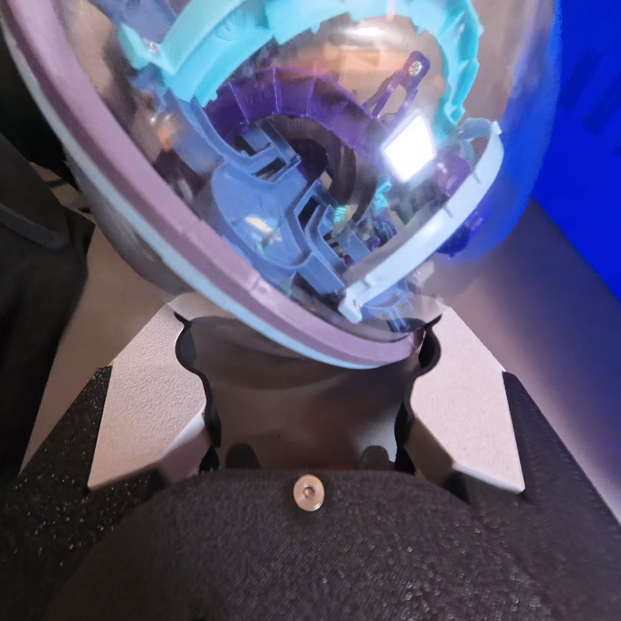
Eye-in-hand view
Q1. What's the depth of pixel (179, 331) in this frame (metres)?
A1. ~0.096 meters

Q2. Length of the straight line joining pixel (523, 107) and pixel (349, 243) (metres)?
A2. ~0.052 meters

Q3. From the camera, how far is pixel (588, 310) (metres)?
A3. ~0.147 meters

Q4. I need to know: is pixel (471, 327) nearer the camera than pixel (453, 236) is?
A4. no

